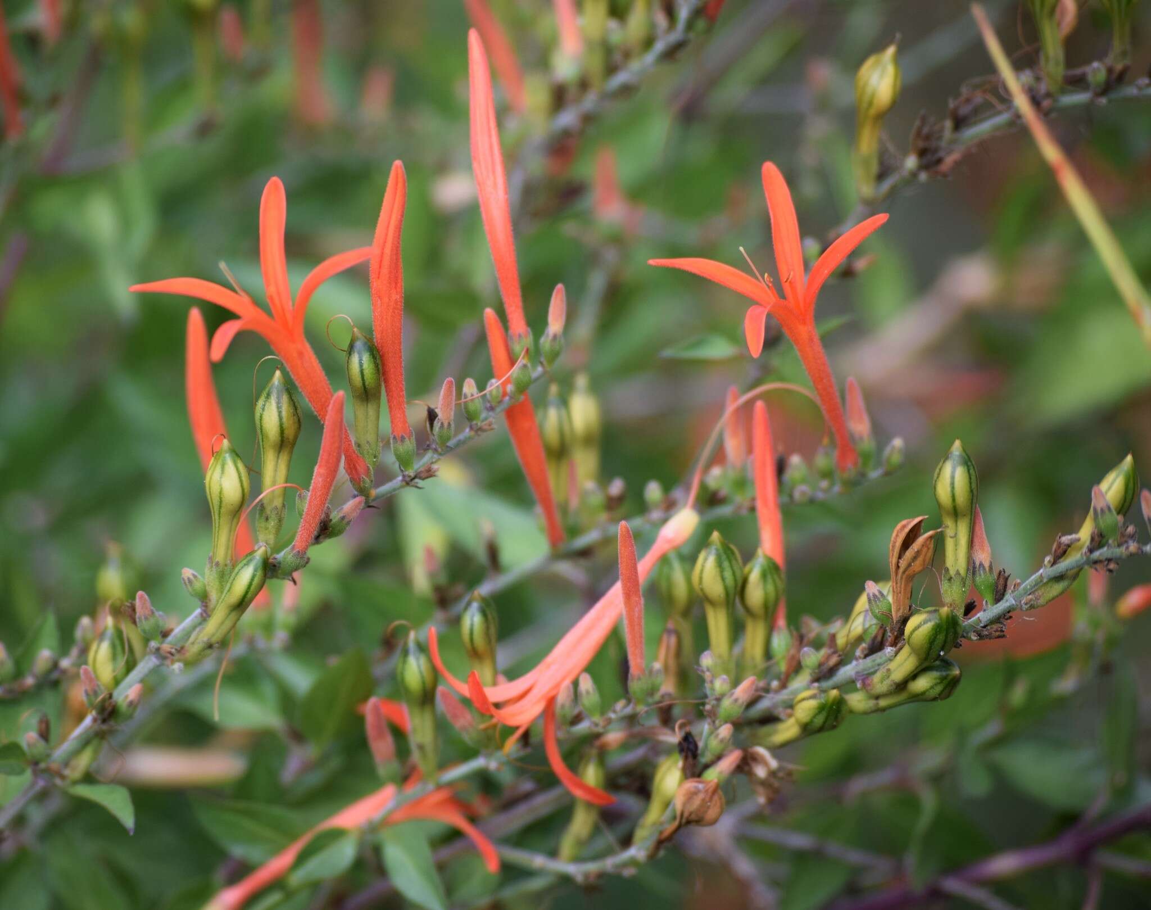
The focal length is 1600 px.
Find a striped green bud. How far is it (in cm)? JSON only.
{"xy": [274, 452], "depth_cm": 18.2}
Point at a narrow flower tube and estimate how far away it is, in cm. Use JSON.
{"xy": [493, 183], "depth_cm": 18.9}
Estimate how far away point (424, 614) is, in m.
0.23
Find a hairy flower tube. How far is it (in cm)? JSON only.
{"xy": [281, 313], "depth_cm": 18.0}
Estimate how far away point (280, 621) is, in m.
0.23
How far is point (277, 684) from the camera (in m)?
0.23
